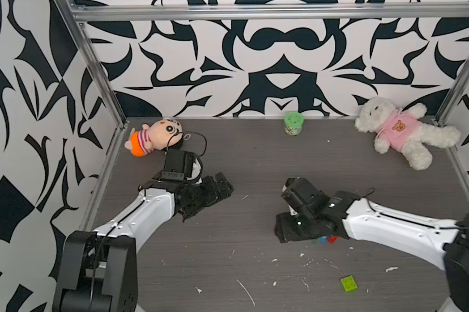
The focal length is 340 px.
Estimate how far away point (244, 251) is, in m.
0.914
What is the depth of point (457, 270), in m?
0.447
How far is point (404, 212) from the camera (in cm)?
55.6
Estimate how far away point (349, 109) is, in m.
1.220
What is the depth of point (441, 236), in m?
0.494
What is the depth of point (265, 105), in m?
1.219
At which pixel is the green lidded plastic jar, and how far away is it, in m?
(293, 120), 1.155 m
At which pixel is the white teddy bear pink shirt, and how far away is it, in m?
(401, 130), 1.085 m
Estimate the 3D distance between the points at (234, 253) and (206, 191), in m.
0.206
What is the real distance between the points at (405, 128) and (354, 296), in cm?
54.7
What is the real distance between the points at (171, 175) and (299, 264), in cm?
41.5
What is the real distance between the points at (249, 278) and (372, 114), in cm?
65.4
